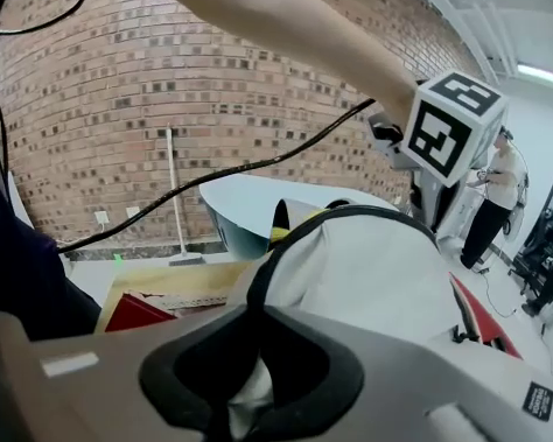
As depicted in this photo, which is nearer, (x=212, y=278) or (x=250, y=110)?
(x=212, y=278)

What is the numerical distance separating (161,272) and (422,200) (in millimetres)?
365

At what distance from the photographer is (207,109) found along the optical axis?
0.769 m

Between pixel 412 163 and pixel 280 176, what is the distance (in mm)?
987

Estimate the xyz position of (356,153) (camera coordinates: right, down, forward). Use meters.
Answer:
(0.598, -0.498, 1.216)

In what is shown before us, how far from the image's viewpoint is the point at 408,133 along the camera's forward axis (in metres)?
0.150

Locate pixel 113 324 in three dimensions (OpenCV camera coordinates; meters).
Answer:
(-0.167, 0.111, 0.124)

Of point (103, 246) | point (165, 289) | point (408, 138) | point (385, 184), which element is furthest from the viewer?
point (385, 184)

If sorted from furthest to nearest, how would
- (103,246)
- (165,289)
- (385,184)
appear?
(385,184), (103,246), (165,289)

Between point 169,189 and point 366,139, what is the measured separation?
1.395 metres

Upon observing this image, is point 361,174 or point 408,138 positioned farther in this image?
point 361,174

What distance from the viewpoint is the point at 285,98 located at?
86.6 centimetres

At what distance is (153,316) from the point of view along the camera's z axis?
5.77 inches

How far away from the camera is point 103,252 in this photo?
3.134 ft

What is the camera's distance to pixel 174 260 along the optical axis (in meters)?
1.093

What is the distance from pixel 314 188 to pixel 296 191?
160 mm

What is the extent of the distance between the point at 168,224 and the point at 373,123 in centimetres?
119.8

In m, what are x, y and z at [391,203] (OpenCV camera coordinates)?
(1.198, -0.179, 1.680)

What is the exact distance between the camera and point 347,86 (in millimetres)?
921

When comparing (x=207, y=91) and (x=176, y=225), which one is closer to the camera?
(x=207, y=91)

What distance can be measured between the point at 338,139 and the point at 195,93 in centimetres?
92.0

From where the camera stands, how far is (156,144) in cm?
76.8

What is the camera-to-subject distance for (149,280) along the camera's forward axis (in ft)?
0.669
